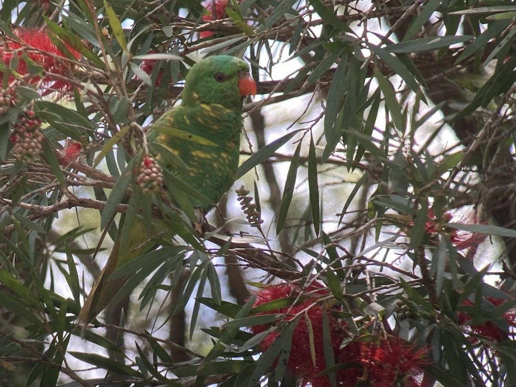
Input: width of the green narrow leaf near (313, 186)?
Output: 0.007 m
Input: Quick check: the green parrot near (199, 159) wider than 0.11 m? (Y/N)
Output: N
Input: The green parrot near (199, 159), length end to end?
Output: 0.254 m
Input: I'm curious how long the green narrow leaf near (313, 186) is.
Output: 0.079 m
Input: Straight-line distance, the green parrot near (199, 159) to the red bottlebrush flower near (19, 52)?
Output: 0.211 m
